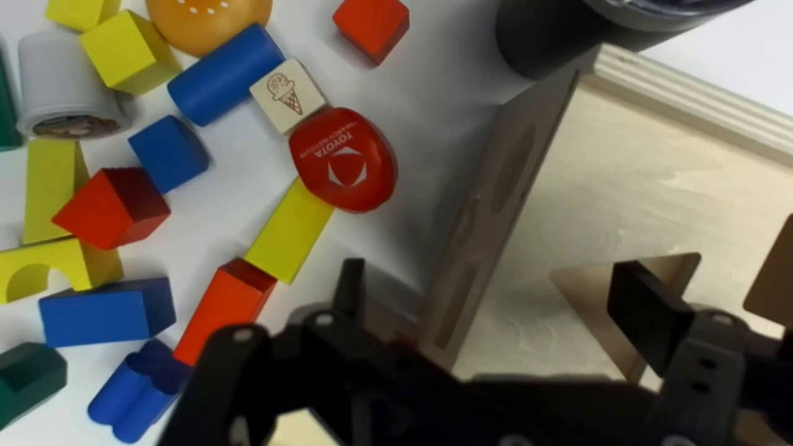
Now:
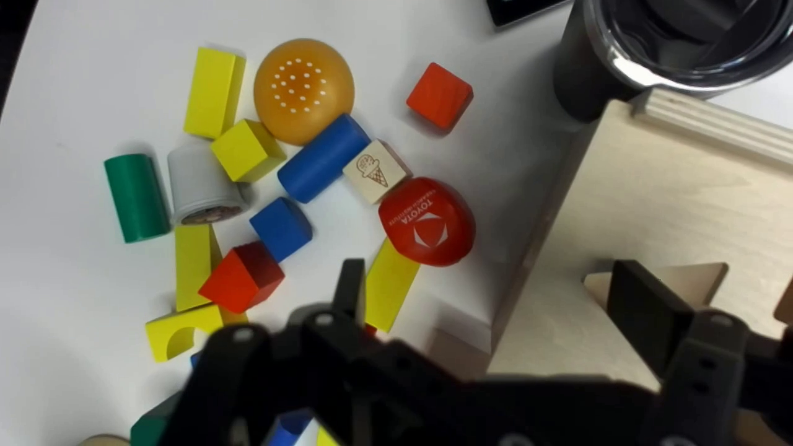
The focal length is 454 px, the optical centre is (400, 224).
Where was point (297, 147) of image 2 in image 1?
[195, 58]
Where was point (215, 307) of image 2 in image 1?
[76, 241]
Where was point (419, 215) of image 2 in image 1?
[335, 148]
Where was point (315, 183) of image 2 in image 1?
[214, 102]
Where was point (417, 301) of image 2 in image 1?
[327, 252]
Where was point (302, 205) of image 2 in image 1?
[197, 129]
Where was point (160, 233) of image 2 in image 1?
[8, 145]
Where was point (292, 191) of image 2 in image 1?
[185, 109]
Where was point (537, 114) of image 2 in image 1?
[475, 57]
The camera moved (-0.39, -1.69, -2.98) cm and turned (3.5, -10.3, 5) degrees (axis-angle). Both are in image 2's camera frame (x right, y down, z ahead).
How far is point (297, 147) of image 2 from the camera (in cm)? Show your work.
In image 1: (195, 58)
Lens distortion: small
Corrected for the turn = (195, 58) rotated by (-3.5, 10.3, -5) degrees = (278, 112)
Parallax in y = 112 − 147 = -35 px
Pixels from centre = 112 − 224 = -112 px
Depth = (focal length × move down − pixels from centre × move ahead) / parallax = (454 × (-1.69) − (-112) × (-2.98)) / (-35) = (-767.26 − 333.76) / (-35) = -1101.02 / (-35) = 31.5 cm
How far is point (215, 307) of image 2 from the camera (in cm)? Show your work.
In image 1: (76, 241)
Lens distortion: small
Corrected for the turn = (76, 241) rotated by (-3.5, 10.3, -5) degrees = (188, 288)
Parallax in x = 188 − 215 = -27 px
Pixels from centre = 188 − 400 = -212 px
Depth = (focal length × move right − pixels from centre × move ahead) / parallax = (454 × (-0.39) − (-212) × (-2.98)) / (-27) = (-177.06 − 631.76) / (-27) = -808.82 / (-27) = 30.0 cm
